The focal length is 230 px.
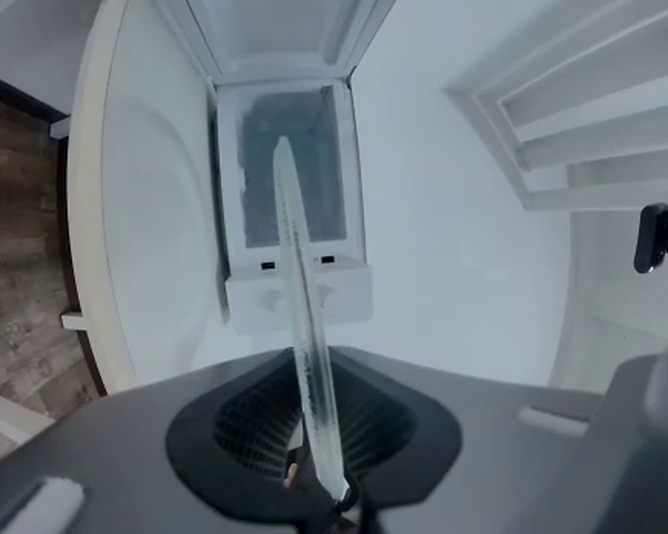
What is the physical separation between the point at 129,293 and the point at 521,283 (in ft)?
4.438

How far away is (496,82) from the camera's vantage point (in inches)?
25.75

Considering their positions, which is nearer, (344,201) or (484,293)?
(344,201)

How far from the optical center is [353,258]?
0.400 metres

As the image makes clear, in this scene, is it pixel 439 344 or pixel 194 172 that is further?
pixel 439 344

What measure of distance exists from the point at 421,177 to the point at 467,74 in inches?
17.29

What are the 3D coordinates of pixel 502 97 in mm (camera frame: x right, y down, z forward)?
(784, -728, 765)

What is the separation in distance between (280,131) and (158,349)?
1.797 ft

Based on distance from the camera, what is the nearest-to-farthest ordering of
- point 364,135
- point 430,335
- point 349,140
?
point 349,140 < point 364,135 < point 430,335

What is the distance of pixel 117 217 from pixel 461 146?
3.357 feet

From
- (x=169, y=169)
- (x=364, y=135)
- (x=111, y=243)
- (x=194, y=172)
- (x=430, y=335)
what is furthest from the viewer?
(x=430, y=335)

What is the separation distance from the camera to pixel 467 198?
2.690 feet

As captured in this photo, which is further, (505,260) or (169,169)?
(505,260)

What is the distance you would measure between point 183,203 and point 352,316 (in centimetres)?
30.5

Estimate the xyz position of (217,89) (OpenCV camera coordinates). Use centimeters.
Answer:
(-19.0, -29.2, 28.8)

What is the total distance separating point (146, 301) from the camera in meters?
0.163

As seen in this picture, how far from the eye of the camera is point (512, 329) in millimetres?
1022

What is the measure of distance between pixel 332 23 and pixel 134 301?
0.366m

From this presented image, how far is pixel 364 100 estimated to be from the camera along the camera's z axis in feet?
2.165

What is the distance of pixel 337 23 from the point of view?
193mm

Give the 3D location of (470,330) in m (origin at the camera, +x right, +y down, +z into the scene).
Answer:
(0.590, 0.283, 0.939)

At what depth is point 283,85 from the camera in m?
0.316

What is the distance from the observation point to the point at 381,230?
2.482 ft
